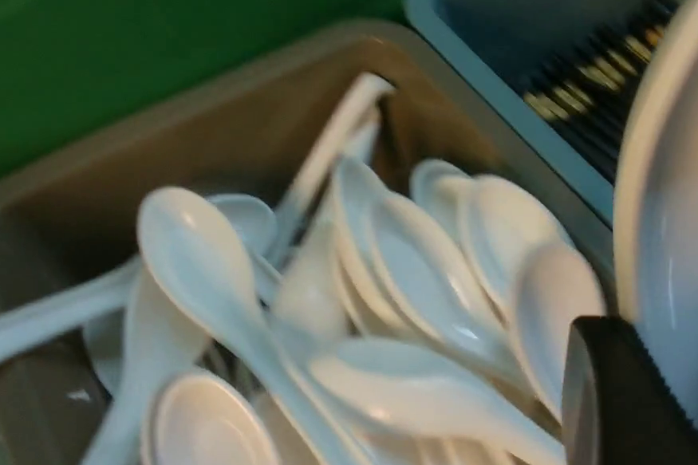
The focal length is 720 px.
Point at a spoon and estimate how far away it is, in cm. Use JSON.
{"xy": [399, 381], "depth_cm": 24.1}
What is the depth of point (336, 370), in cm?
24.5
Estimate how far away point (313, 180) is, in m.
0.291
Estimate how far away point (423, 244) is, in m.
0.266
